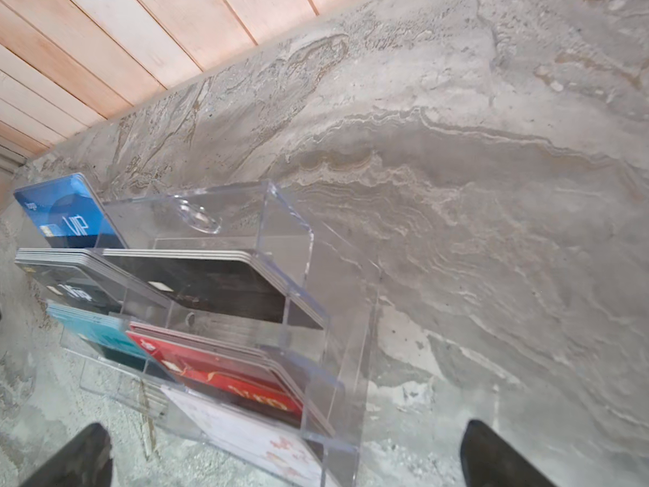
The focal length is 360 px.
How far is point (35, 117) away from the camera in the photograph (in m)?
0.49

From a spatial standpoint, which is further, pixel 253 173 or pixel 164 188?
pixel 164 188

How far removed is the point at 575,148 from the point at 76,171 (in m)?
0.50

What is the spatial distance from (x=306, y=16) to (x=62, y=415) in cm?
38.8

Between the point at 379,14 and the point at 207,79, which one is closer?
the point at 379,14

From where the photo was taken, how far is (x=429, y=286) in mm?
178

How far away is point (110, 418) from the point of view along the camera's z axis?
0.26 meters

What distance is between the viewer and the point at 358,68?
0.800 ft

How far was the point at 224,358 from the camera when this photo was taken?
129 millimetres

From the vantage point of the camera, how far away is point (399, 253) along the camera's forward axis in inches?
7.51

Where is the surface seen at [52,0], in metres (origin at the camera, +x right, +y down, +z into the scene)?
(-0.268, -0.224, 0.323)

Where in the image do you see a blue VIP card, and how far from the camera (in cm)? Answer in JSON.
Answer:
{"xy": [67, 208], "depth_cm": 17.3}

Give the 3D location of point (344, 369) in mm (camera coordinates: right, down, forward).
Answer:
(8, 59, 186)

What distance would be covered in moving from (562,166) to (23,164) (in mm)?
799

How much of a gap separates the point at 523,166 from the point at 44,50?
494mm

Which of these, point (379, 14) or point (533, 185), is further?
point (379, 14)

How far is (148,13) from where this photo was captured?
1.085ft

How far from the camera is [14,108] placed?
1.579 feet
